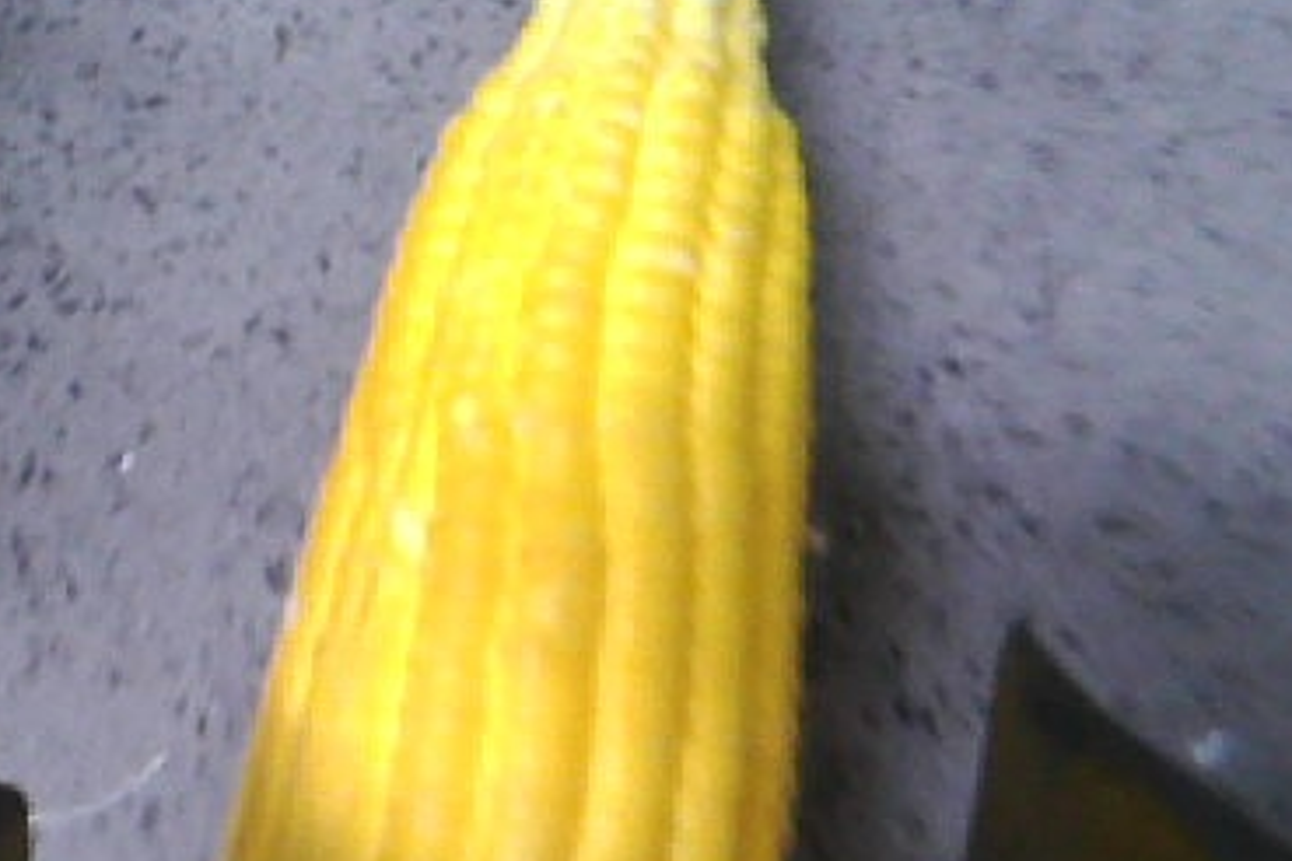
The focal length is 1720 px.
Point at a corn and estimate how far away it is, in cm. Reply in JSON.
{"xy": [558, 610], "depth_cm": 14.5}
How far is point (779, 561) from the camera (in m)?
0.155
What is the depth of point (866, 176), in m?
0.201
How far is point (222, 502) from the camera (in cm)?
20.1
